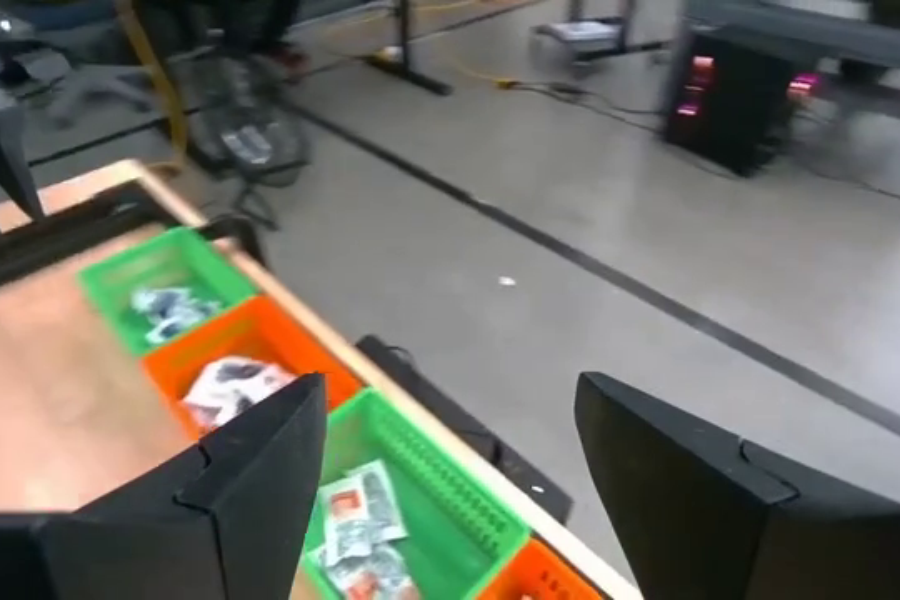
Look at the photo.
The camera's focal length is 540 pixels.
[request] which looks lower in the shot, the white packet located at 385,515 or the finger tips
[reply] The white packet located at 385,515.
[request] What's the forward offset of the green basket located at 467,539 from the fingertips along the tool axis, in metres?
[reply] 0.189 metres.
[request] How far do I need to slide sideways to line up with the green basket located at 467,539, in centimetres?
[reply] 2.9 centimetres to the right.
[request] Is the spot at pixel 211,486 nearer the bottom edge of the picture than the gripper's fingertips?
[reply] Yep.
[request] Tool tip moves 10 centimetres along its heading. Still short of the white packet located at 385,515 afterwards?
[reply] Yep.
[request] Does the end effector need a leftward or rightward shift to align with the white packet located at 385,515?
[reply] Left.
